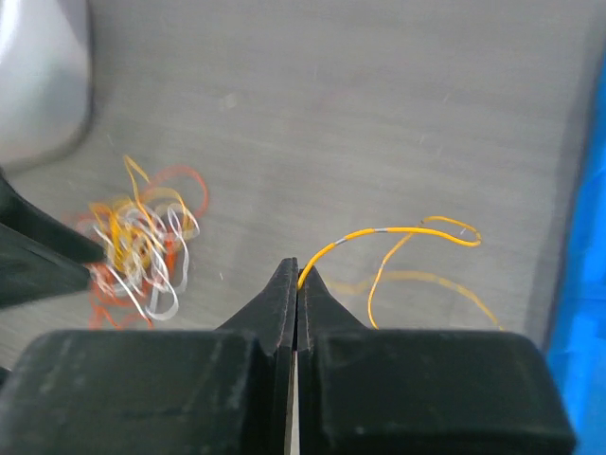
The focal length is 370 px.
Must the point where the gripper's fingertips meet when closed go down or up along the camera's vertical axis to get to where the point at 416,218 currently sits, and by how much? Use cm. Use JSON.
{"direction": "up", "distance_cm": 2.7}

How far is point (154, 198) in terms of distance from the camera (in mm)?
432

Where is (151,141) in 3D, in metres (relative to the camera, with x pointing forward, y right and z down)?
(0.456, -0.188, -0.105)

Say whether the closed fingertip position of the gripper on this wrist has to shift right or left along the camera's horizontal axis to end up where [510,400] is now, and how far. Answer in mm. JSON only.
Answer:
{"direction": "right", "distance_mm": 20}

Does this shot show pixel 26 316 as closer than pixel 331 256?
No

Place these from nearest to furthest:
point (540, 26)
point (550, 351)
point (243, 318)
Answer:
point (243, 318), point (550, 351), point (540, 26)

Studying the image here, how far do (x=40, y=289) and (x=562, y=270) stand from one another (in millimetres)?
412

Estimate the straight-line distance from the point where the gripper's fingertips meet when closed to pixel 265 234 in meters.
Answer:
0.249

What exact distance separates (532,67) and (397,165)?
0.184 m

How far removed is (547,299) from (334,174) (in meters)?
0.233

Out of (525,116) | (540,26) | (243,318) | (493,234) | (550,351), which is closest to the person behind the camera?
(243,318)

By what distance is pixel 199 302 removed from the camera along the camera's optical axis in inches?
15.20

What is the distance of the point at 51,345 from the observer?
3.4cm

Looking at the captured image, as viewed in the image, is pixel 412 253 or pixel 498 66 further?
pixel 498 66

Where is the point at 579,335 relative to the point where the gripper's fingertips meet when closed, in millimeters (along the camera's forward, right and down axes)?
(121, 206, 62)

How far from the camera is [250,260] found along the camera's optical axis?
0.390m

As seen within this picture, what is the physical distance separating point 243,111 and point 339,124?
11.8 centimetres

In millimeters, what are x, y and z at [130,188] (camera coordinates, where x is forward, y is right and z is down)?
(442, -209, -47)

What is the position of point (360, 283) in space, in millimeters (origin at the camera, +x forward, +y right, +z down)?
(364, 55, 56)

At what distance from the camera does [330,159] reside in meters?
0.407

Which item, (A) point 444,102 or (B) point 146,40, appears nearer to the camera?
(A) point 444,102

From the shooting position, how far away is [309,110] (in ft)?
1.411

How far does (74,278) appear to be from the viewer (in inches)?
9.10

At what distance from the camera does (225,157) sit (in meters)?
0.431

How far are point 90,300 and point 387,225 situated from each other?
1.096 feet

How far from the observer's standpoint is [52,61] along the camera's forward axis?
16.17 inches

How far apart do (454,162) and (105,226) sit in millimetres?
389
